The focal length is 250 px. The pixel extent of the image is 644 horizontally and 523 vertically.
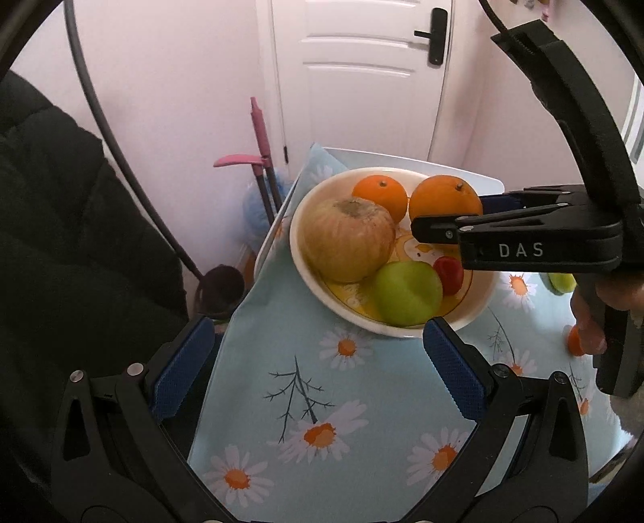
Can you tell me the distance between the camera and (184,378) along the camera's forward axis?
0.074m

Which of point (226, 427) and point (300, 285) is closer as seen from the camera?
point (226, 427)

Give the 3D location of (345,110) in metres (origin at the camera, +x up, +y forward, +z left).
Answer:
(0.638, 1.035, -0.118)

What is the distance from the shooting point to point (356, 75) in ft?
2.912

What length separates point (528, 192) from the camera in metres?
0.135

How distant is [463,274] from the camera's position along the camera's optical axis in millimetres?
189

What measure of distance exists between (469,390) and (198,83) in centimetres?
87.0

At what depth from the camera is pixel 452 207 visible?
15.4 centimetres

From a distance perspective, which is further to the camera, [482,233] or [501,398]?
[482,233]

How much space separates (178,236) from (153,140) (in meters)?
0.306

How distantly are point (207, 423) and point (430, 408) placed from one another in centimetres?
16.9

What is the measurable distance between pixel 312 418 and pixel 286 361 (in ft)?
0.162

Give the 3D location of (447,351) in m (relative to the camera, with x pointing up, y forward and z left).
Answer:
(-0.041, 0.082, -0.050)

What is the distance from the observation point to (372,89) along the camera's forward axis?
92.5 centimetres

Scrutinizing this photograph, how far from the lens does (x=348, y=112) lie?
1038 millimetres

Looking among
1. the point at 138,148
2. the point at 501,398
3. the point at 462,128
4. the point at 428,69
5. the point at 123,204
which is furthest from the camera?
the point at 462,128

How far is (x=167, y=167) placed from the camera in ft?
1.868

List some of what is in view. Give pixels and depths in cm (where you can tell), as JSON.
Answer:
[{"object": "black jacket", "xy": [60, 241]}, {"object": "held orange", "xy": [444, 198], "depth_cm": 15.6}, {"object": "green apple", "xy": [406, 293], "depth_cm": 15.4}, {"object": "green fruit", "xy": [561, 282]}]
